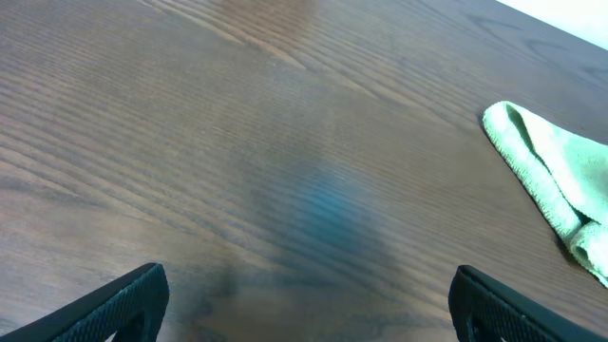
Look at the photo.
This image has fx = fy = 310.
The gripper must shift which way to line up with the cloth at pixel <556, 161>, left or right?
Right

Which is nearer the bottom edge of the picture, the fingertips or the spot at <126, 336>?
The spot at <126, 336>

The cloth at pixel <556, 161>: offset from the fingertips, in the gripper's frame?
Right by 0.249 m, then down by 0.052 m, then forward by 0.208 m

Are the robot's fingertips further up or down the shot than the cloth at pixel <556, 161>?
Down

